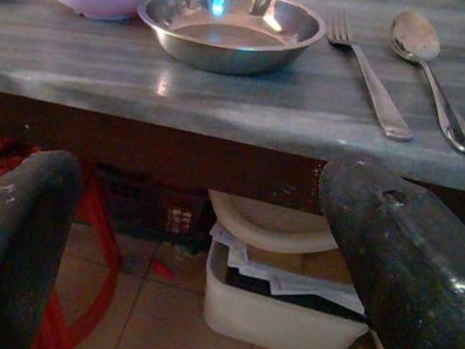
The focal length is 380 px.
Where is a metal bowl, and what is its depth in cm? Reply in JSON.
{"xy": [219, 30], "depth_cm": 32.6}
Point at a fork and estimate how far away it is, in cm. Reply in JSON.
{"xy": [395, 129], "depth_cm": 22.9}
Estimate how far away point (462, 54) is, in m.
0.340
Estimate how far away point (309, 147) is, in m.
0.227
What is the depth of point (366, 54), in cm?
32.4
